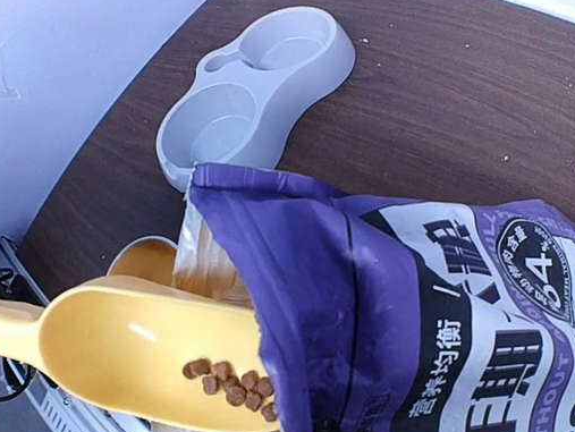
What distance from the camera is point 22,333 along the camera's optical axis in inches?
5.17

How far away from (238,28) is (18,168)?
1.427 ft

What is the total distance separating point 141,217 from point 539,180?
1.522ft

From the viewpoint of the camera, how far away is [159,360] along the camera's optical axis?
15.2 cm

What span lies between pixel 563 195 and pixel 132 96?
2.059ft

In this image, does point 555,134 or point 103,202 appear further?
point 103,202

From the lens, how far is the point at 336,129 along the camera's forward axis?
0.43 meters

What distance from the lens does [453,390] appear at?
118mm

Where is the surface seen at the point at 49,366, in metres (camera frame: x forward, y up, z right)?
(0.133, -0.062, -0.101)

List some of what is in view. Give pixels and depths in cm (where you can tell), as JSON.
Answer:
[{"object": "yellow scoop", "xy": [117, 349], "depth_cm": 15.0}, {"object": "pet food", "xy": [233, 390], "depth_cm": 14.8}, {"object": "purple bag", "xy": [445, 332]}]

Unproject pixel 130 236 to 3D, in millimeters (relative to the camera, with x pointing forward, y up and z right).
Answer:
(460, -25, -198)

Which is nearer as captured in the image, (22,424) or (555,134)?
(555,134)

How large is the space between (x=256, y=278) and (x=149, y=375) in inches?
3.86

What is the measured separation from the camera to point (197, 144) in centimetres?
48.2

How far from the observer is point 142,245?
298mm

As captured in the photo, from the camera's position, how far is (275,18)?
48.8 cm

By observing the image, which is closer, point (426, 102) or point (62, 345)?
point (62, 345)

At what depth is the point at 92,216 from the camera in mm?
500
